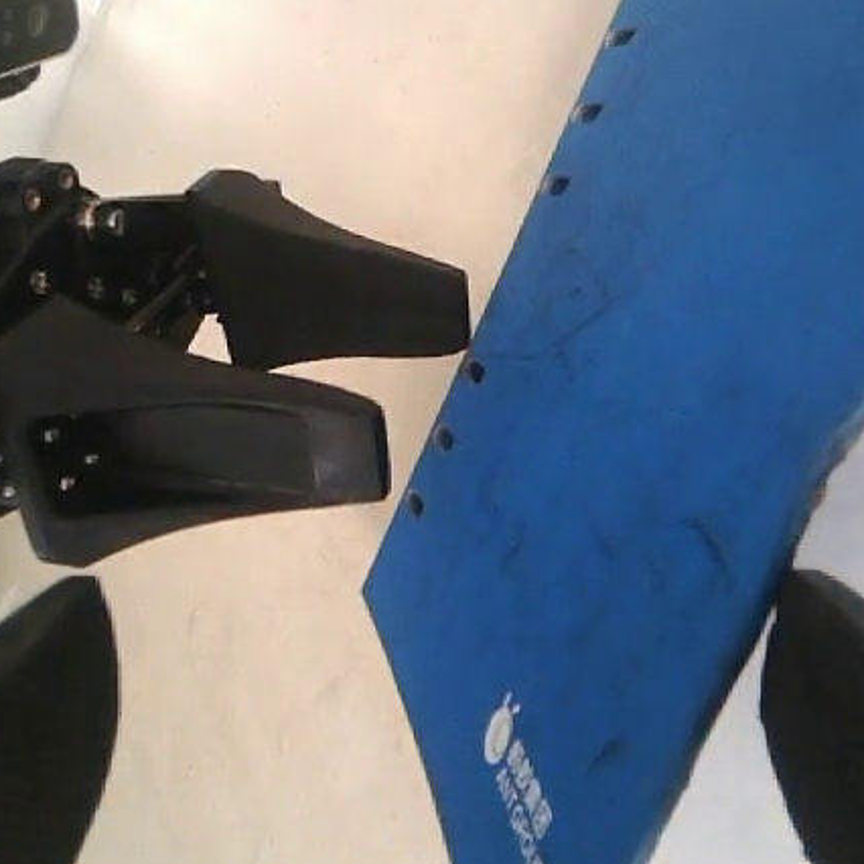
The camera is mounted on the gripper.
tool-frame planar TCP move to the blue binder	Right by 5 cm, up by 6 cm
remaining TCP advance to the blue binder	4 cm
